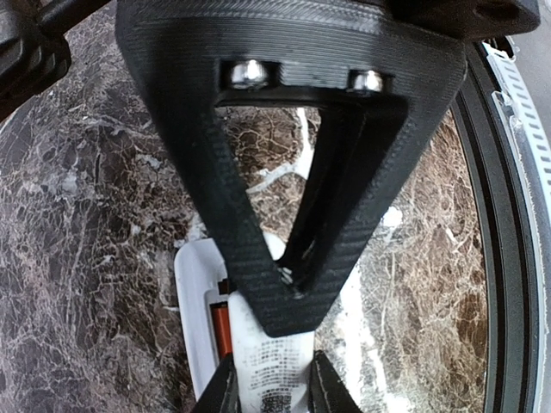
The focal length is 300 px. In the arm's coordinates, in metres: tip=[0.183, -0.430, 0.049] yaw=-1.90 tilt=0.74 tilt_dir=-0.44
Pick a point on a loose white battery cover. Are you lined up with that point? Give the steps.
Loose white battery cover: pixel (271, 362)
Going straight down, the gripper lands at: (275, 364)
Error right in the image ≈ -0.002 m
Error up in the image ≈ 0.003 m
Image right, in the arm's axes = (cos(yaw), sin(yaw)) = (cos(-1.90), sin(-1.90)) = (-0.323, -0.946)
Image up, in the arm's axes = (-sin(yaw), cos(yaw)) = (0.946, -0.323)
Move = error right · image right + error up · image up = -0.002 · (-0.323, -0.946) + 0.003 · (0.946, -0.323) = (0.003, 0.001) m
New position = tip + move = (0.183, -0.430) + (0.003, 0.001) = (0.186, -0.429) m
Length of the move = √(0.003² + 0.001²) = 0.003 m
Lined up (within 0.02 m)? 0.003 < 0.02, so yes
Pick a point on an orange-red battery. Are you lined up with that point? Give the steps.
Orange-red battery: pixel (222, 325)
Going straight down, the gripper lands at: (275, 364)
Error right in the image ≈ -0.018 m
Error up in the image ≈ 0.013 m
Image right, in the arm's axes = (cos(yaw), sin(yaw)) = (cos(-1.90), sin(-1.90)) = (-0.323, -0.946)
Image up, in the arm's axes = (-sin(yaw), cos(yaw)) = (0.946, -0.323)
Move = error right · image right + error up · image up = -0.018 · (-0.323, -0.946) + 0.013 · (0.946, -0.323) = (0.018, 0.013) m
New position = tip + move = (0.183, -0.430) + (0.018, 0.013) = (0.201, -0.417) m
Length of the move = √(0.018² + 0.013²) = 0.022 m
Lined up (within 0.02 m)? 0.022 ≥ 0.02, so no
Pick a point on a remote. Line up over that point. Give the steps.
Remote: pixel (191, 293)
Going straight down, the gripper lands at: (275, 364)
Error right in the image ≈ -0.031 m
Error up in the image ≈ 0.025 m
Image right, in the arm's axes = (cos(yaw), sin(yaw)) = (cos(-1.90), sin(-1.90)) = (-0.323, -0.946)
Image up, in the arm's axes = (-sin(yaw), cos(yaw)) = (0.946, -0.323)
Move = error right · image right + error up · image up = -0.031 · (-0.323, -0.946) + 0.025 · (0.946, -0.323) = (0.034, 0.021) m
New position = tip + move = (0.183, -0.430) + (0.034, 0.021) = (0.217, -0.409) m
Length of the move = √(0.034² + 0.021²) = 0.040 m
Lined up before moving (within 0.02 m)? 0.040 ≥ 0.02, so no
